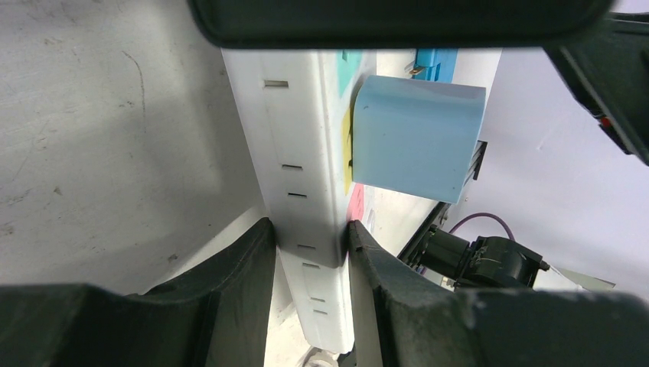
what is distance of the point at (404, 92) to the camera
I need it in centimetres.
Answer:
11.3 centimetres
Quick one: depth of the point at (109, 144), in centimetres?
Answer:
9.9 centimetres
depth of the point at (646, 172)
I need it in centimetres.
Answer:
54.2 centimetres
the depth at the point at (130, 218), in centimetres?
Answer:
11.3 centimetres
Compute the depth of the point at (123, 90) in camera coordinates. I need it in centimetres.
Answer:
9.7 centimetres
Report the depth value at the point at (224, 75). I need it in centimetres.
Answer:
12.3 centimetres
